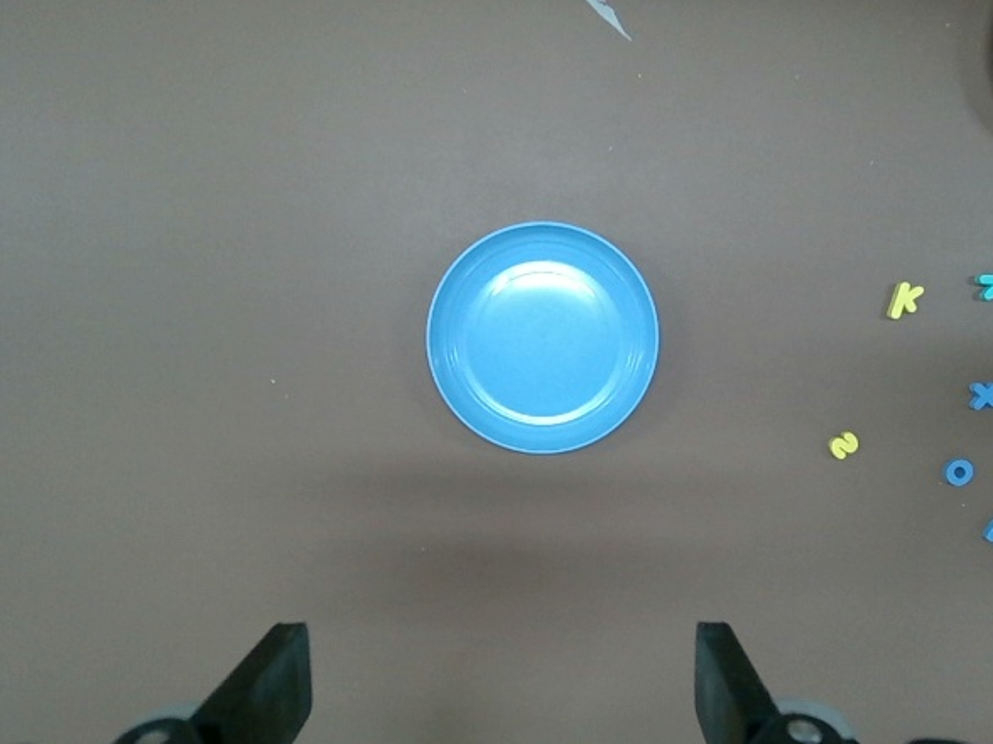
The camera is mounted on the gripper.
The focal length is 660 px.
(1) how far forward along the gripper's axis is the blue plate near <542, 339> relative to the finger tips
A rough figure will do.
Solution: Approx. 418 millimetres.
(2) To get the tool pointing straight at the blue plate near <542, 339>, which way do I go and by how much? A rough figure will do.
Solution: Right: 7 millimetres / up: 70 millimetres.
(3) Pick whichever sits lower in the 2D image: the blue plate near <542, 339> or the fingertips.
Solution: The fingertips.
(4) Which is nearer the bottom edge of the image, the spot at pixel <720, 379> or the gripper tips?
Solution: The gripper tips.
